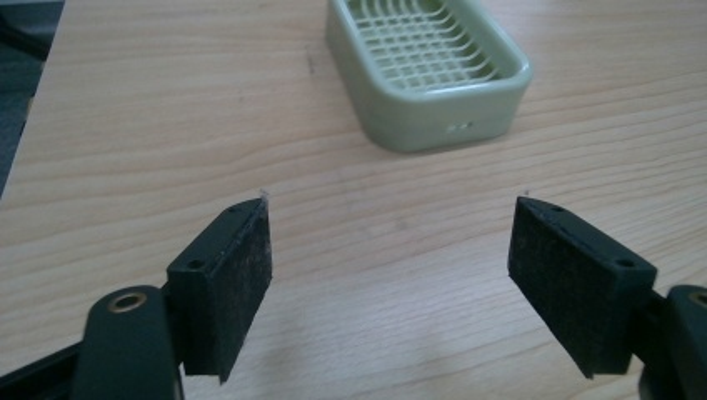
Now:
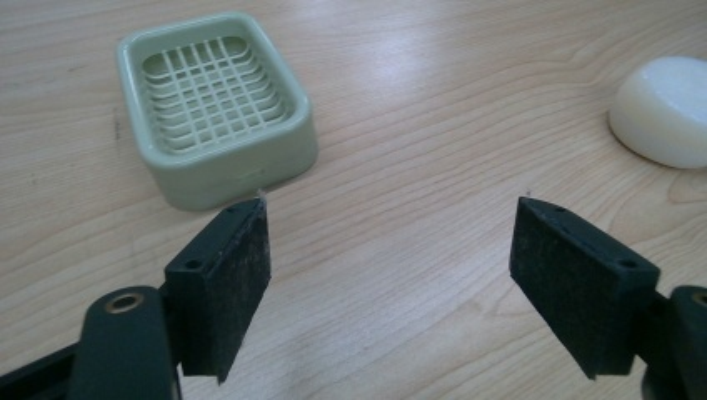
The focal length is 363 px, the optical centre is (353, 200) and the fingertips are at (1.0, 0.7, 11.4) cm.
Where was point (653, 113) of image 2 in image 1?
out of view
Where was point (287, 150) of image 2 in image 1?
[498, 109]
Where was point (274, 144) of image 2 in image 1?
[491, 100]
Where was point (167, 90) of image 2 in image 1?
[369, 34]
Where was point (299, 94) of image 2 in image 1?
[519, 57]
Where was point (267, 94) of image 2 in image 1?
[467, 53]
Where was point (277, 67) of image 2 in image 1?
[488, 29]
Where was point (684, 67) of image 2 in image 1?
out of view
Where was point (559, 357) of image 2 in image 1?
out of view
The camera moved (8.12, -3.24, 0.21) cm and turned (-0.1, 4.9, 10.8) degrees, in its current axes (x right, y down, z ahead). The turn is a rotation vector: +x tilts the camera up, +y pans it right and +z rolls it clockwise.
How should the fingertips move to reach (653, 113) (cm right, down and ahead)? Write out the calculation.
In image 1: out of view, so can't triangulate
Depth ≈ 19.3 cm
Right of the camera ≈ 16.1 cm
Down from the camera ≈ -4.7 cm
From the fingertips = (right, down, depth) - fingertips = (16.1, -4.7, 19.3) - (1.0, 0.7, 11.4) = (15.1, -5.4, 7.9) cm
Would the fingertips close on that exact spot? no
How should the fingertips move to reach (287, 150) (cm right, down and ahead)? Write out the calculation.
In image 1: (498, 109)
Lens distortion: small
Corrected for the turn = (498, 109) rotated by (0.1, -4.9, -10.8) degrees = (444, 89)
Shift in x = 444 - 287 = 157 px
Pixels from centre = 444 - 353 = 91 px
Depth = (focal length * move right - pixels from centre * move ahead) / shift = (363 * 8.12 - 91 * 0.21) / 157 = (2947.56 - 19.11) / 157 = 2928.45 / 157 = 18.7 cm
Right of the camera = (x - centre x) * depth / focal length = (287 - 353) * 18.7 / 363 = -3.4 cm
Down from the camera = (y - centre y) * depth / focal length = (150 - 200) * 18.7 / 363 = -2.6 cm
From the fingertips = (right, down, depth) - fingertips = (-3.4, -2.6, 18.7) - (1.0, 0.7, 11.4) = (-4.4, -3.3, 7.3) cm
Would the fingertips close on that exact spot? no
